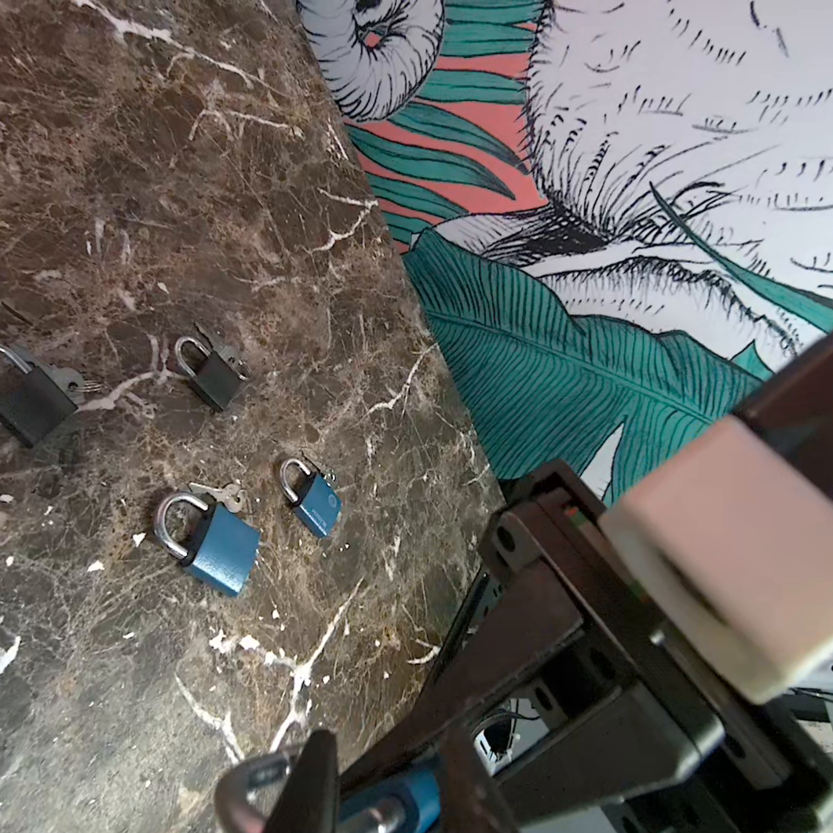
Query: So, the smaller black padlock at (x=216, y=381) or the small blue padlock at (x=221, y=547), which would you say is closer to the gripper's fingertips?
(A) the small blue padlock (B) the smaller black padlock
Result: (A)
Query: Which 3D move takes the smaller black padlock at (x=216, y=381) to the larger black padlock at (x=32, y=407), stated as camera left/right, up/down and forward/back distances?
(A) left by 6.5 centimeters / down by 2.5 centimeters / back by 9.7 centimeters (B) right by 6.5 centimeters / down by 2.5 centimeters / back by 9.7 centimeters (C) left by 6.5 centimeters / up by 2.5 centimeters / back by 9.7 centimeters (D) right by 6.5 centimeters / up by 2.5 centimeters / back by 9.7 centimeters
Result: (A)
